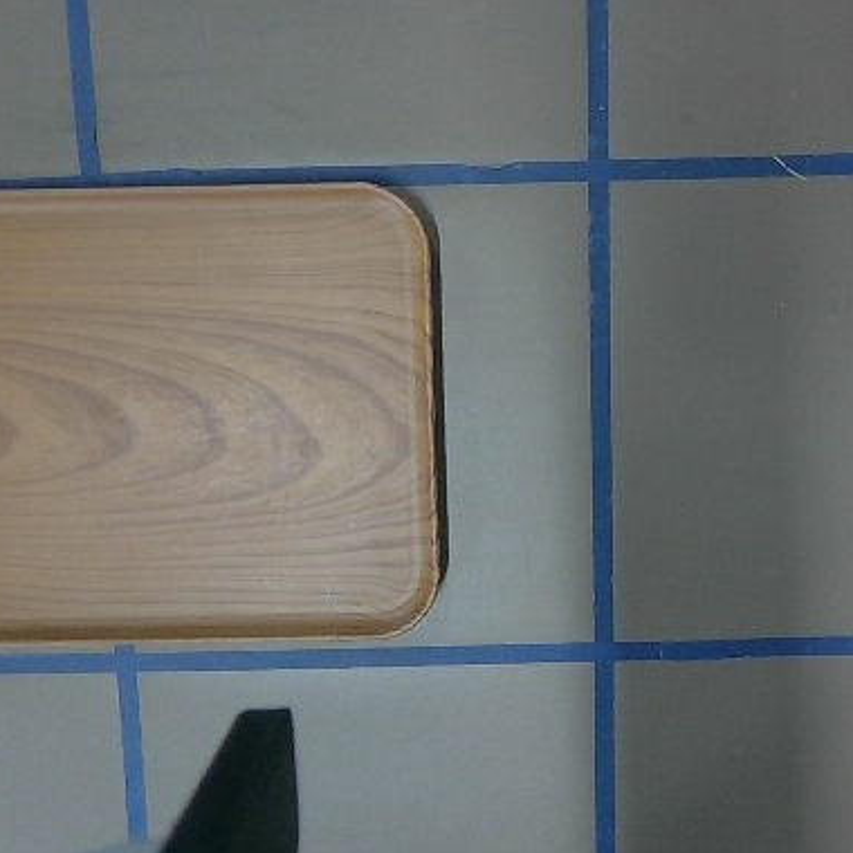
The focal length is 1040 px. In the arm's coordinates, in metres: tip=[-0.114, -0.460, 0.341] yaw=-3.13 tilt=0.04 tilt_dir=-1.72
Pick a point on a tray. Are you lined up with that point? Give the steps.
Tray: pixel (102, 411)
Spot straight below the gripper: (552, 419)
Error right in the picture ~ -0.221 m
Error up in the picture ~ 0.009 m
Picture right, in the arm's axes = (cos(yaw), sin(yaw)) = (cos(-3.13), sin(-3.13)) = (-1.000, -0.012)
Picture up, in the arm's axes = (-sin(yaw), cos(yaw)) = (0.012, -1.000)
Move = error right * picture right + error up * picture up = -0.221 * (-1.000, -0.012) + 0.009 * (0.012, -1.000) = (0.221, -0.006) m
Goal = tip + move = (-0.114, -0.460) + (0.221, -0.006) = (0.107, -0.466) m
Distance to move = sqrt(0.221**2 + (-0.006)**2) = 0.221 m
Lined up (within 0.02 m)? 0.221 >= 0.02, so no
